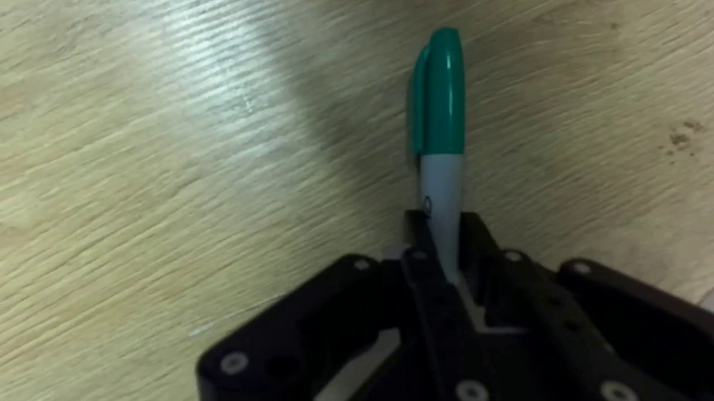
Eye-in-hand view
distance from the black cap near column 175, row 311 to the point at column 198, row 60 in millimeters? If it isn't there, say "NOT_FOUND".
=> NOT_FOUND
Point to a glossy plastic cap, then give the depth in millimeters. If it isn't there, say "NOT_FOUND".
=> column 446, row 91, 165 millimeters
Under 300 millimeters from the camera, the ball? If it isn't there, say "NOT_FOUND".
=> NOT_FOUND
